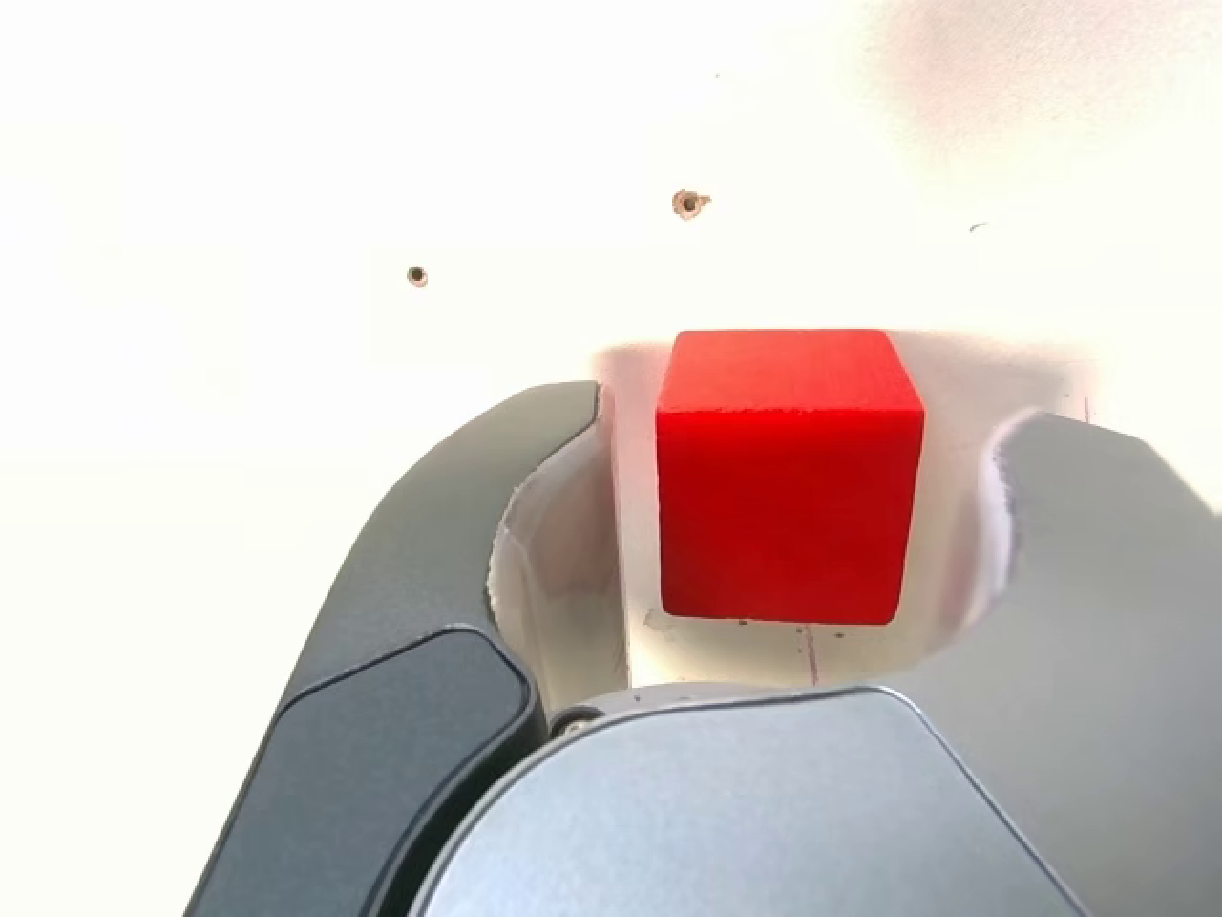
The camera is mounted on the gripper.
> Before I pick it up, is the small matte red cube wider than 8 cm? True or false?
False.
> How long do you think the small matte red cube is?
It measures roughly 5.3 cm.
